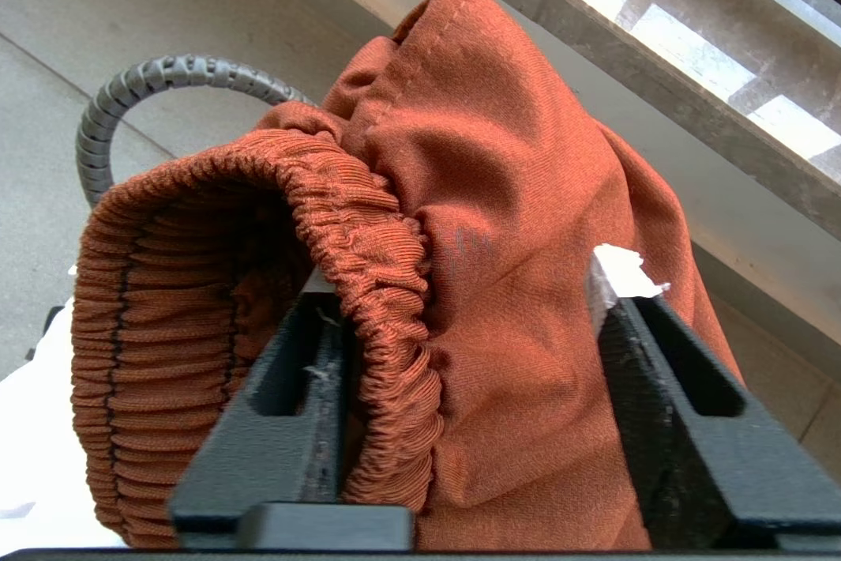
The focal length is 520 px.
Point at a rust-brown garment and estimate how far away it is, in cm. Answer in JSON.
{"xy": [450, 184], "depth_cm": 10.3}
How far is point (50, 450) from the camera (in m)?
0.190
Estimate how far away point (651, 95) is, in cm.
37.2
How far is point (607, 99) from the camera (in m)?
0.428
